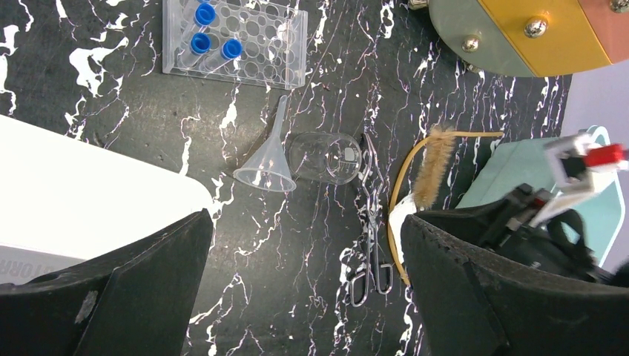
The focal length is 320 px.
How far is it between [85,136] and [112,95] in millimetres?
42

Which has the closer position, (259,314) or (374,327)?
(259,314)

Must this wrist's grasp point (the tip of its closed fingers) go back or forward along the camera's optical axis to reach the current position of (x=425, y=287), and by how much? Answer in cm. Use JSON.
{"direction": "back", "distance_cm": 3.0}

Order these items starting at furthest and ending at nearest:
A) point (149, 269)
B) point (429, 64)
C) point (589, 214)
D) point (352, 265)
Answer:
point (589, 214), point (429, 64), point (352, 265), point (149, 269)

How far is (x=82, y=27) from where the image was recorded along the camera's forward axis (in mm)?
261

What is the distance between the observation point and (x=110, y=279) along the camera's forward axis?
7.7 centimetres

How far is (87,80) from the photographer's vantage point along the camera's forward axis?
0.875ft

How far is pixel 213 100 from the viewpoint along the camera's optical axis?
0.32m

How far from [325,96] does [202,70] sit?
148 mm

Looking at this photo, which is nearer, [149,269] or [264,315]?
[149,269]

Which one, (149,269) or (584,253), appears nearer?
(149,269)

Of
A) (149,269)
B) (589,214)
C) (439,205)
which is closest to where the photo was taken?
(149,269)

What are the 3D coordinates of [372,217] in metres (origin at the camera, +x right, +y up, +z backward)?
(0.088, -0.051, -0.444)

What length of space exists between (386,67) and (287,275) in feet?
0.98

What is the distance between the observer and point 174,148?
30.7 cm

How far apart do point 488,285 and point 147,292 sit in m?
0.09

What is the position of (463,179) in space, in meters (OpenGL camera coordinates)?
(0.261, 0.002, -0.538)

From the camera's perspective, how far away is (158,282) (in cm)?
9.9

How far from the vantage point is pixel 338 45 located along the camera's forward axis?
38.7 centimetres

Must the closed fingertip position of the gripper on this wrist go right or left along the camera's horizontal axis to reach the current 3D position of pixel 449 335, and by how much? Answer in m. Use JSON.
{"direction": "right", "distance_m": 0.046}

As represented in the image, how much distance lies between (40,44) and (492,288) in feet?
1.10

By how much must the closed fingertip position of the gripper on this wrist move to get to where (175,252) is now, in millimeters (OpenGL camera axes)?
(-44, -7, 38)

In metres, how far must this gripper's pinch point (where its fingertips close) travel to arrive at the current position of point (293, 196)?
0.23

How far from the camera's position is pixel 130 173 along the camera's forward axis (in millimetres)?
283

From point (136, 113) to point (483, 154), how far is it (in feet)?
1.76

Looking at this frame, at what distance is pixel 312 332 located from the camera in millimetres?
414

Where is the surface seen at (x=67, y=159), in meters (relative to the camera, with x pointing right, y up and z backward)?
(-0.197, 0.017, -0.259)
